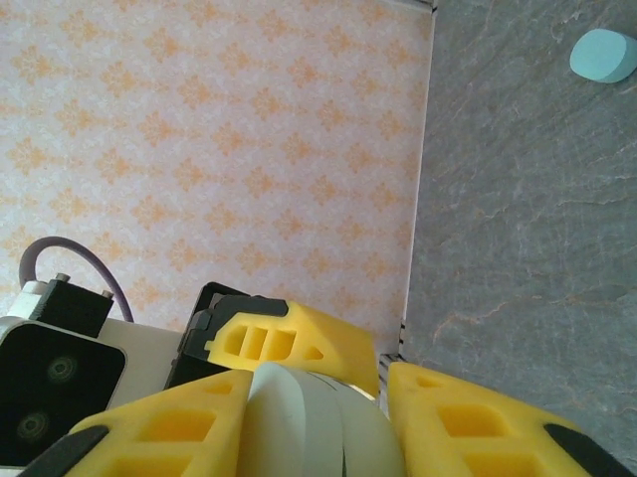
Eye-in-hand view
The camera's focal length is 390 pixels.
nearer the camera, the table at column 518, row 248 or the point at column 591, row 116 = point at column 591, row 116
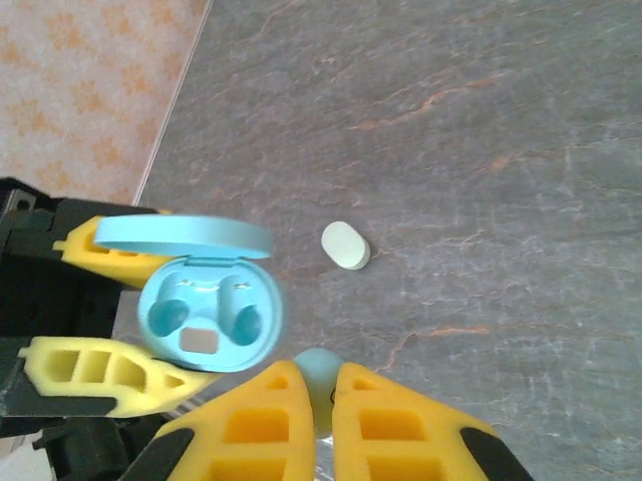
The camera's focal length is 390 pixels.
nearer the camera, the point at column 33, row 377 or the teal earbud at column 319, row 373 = teal earbud at column 319, row 373
